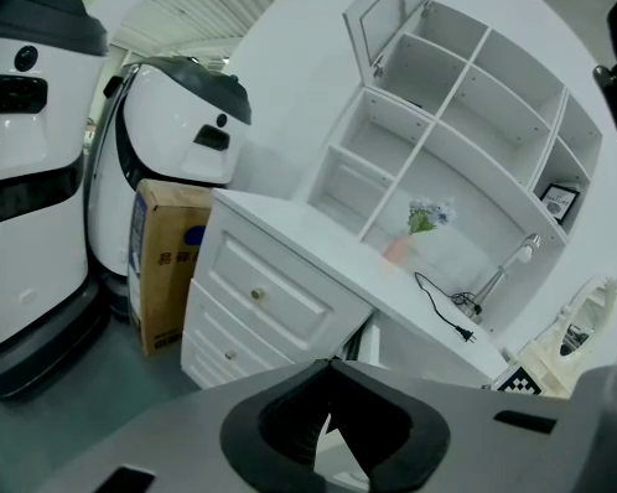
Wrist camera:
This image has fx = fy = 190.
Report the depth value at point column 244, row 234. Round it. 14 inches.
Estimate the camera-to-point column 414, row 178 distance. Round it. 29 inches.
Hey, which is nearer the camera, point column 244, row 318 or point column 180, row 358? Point column 244, row 318.
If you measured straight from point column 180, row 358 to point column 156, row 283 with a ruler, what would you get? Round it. 16 inches.
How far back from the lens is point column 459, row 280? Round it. 28 inches.
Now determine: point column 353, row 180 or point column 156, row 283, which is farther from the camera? Point column 353, row 180.
